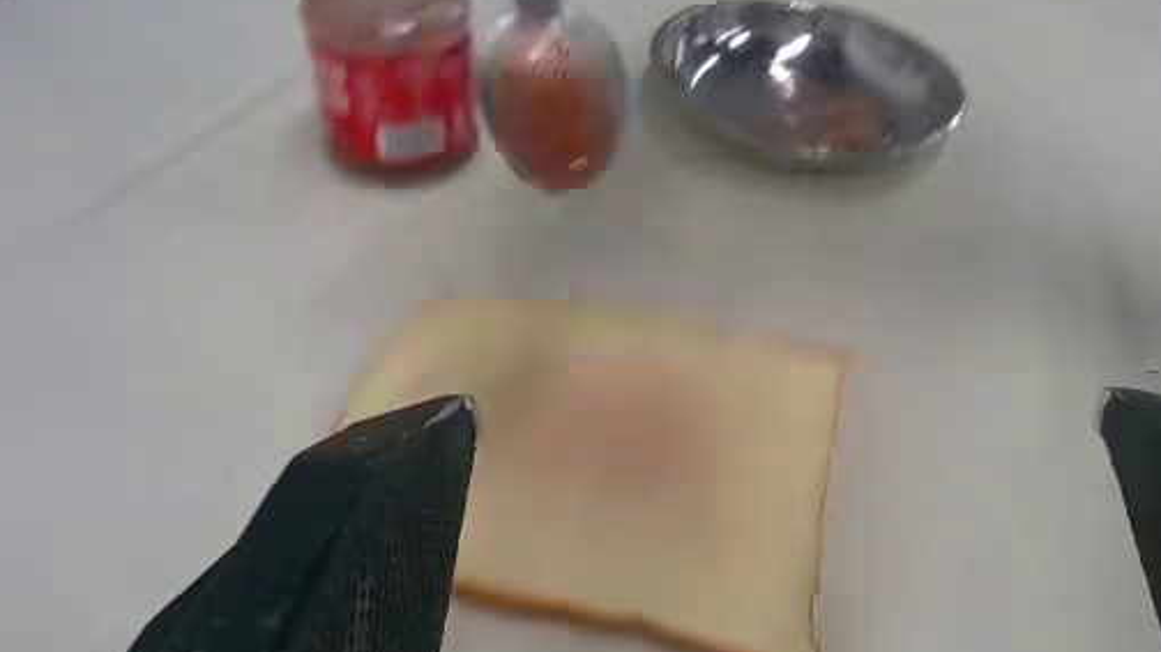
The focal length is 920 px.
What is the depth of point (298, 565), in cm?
6.3
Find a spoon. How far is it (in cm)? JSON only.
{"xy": [556, 84], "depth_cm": 17.2}
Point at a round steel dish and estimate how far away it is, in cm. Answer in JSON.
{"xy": [812, 84], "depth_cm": 42.2}
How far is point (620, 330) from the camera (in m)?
0.28
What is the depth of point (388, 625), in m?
0.07
